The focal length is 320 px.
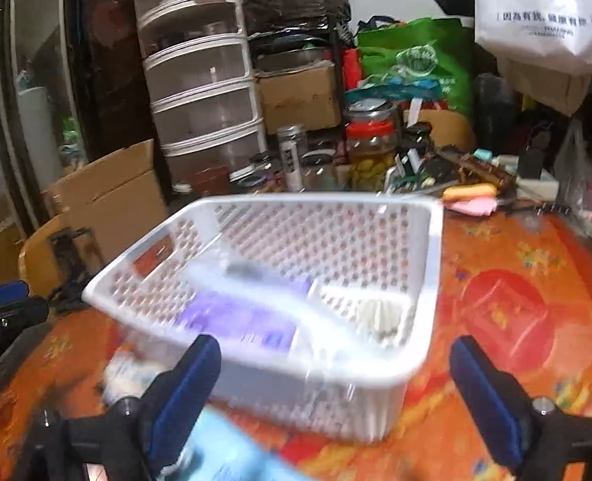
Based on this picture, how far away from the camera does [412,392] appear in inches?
9.67

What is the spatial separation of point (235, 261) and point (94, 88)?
1.025 meters

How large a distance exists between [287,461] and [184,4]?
726mm

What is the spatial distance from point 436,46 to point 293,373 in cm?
103.0

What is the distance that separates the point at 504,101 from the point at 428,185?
2.141ft

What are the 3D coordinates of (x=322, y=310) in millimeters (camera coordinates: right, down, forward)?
(20, 53, 240)

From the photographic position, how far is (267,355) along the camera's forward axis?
6.43 inches

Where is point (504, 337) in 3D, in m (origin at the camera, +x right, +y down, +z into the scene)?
(0.210, 0.099, 0.264)

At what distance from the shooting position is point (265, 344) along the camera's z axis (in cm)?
22.5

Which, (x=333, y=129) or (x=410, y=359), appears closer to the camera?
(x=410, y=359)

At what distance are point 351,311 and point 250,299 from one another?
5.06 inches

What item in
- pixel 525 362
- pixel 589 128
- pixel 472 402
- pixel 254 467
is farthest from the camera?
pixel 589 128

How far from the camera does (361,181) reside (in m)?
0.585

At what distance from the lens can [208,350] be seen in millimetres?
103

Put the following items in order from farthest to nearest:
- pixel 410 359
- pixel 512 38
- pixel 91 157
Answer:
pixel 91 157, pixel 512 38, pixel 410 359

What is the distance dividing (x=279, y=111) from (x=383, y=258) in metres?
0.807

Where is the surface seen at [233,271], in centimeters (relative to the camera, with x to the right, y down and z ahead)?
(-6.0, 2.9, 30.1)

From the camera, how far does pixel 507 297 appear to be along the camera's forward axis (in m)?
0.311

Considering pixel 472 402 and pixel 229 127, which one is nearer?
pixel 472 402

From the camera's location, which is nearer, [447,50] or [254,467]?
[254,467]

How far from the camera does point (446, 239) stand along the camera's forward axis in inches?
17.28

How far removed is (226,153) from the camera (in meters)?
0.655

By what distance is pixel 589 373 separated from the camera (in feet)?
0.619
